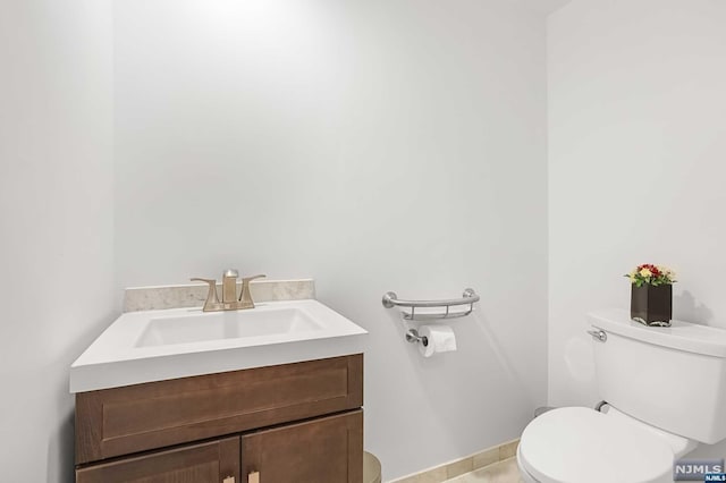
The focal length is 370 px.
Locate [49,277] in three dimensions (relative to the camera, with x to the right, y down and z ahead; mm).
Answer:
(-697, 79, 829)

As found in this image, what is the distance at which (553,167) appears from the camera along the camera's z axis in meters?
2.10

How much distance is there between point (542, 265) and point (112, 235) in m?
2.05

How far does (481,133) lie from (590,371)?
1330 mm

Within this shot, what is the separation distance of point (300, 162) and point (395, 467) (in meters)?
1.41

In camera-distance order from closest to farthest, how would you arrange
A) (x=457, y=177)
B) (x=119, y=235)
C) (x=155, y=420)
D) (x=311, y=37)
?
(x=155, y=420) < (x=119, y=235) < (x=311, y=37) < (x=457, y=177)

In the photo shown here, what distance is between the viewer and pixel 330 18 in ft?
5.17

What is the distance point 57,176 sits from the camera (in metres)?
0.88

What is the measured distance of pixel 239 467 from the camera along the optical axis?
880 millimetres

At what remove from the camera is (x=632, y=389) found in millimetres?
1434

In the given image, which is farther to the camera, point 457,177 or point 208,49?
point 457,177

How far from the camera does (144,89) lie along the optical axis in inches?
51.6

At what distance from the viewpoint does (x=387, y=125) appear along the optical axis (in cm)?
169

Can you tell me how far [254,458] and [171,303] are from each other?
680 mm

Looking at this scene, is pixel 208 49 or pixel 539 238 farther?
pixel 539 238

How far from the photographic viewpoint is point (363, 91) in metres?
1.64

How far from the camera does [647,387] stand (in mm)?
1381

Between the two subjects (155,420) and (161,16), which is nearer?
(155,420)

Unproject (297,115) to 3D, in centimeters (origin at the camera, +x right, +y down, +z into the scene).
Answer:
(-27, -52, 152)

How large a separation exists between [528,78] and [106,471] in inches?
93.5

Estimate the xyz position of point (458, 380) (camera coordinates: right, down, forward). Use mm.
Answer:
(474, 687, 1845)

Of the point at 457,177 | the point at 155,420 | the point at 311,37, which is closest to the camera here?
the point at 155,420

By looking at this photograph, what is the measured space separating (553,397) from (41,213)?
2.36 meters
